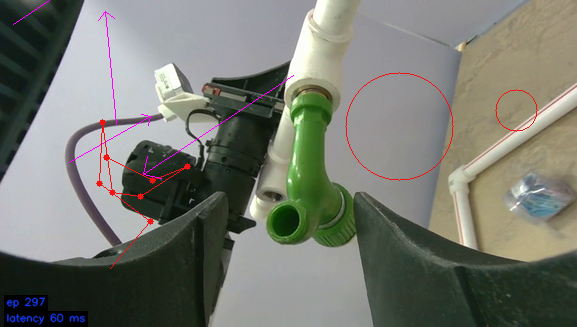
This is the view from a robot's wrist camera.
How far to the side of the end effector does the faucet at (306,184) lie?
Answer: right: 0.8 centimeters
